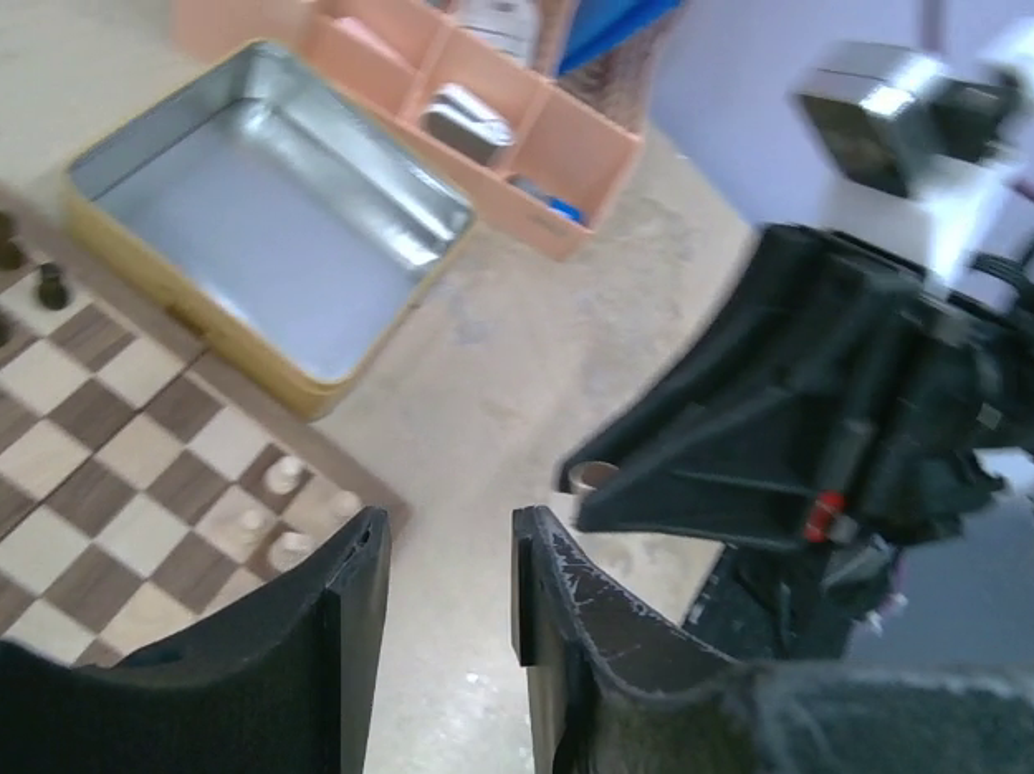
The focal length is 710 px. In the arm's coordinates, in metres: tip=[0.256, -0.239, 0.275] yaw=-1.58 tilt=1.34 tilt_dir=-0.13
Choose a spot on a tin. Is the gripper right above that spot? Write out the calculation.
Tin: pixel (265, 232)
Spot straight below the gripper: (262, 665)
Offset right in the picture: about -0.033 m
Offset up in the picture: about 0.264 m
Picture right, in the arm's axes = (cos(yaw), sin(yaw)) = (cos(-1.58), sin(-1.58)) = (-0.009, -1.000)
Picture up, in the arm's axes = (-sin(yaw), cos(yaw)) = (1.000, -0.009)
Move = offset right * picture right + offset up * picture up = -0.033 * (-0.009, -1.000) + 0.264 * (1.000, -0.009) = (0.264, 0.031) m
Target = tip + move = (0.256, -0.239) + (0.264, 0.031) = (0.520, -0.208) m
Length of the move = sqrt(0.264^2 + 0.031^2) = 0.266 m
Lined up (within 0.02 m)? 0.266 >= 0.02, so no
